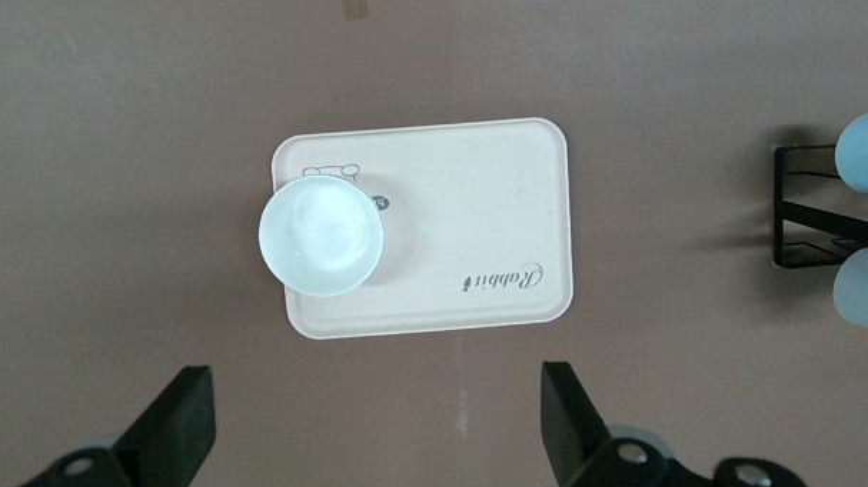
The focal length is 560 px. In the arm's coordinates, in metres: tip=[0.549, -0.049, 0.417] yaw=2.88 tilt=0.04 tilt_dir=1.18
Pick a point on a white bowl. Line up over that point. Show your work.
White bowl: at (319, 230)
Going straight down, the gripper lands at: (407, 172)
Gap right in the image ≈ -0.091 m
Gap up in the image ≈ -0.057 m
Image right, in the arm's axes = (cos(yaw), sin(yaw)) = (cos(2.88), sin(2.88)) = (-0.966, 0.259)
Image up, in the arm's axes = (-sin(yaw), cos(yaw)) = (-0.259, -0.966)
Move = gap right × image right + gap up × image up = -0.091 × (-0.966, 0.259) + (-0.057) × (-0.259, -0.966) = (0.103, 0.031) m
New position = tip + move = (0.549, -0.049) + (0.103, 0.031) = (0.652, -0.018) m
Distance to move = √(0.103² + 0.031²) = 0.108 m
Already lined up (within 0.02 m)? 0.108 ≥ 0.02, so no
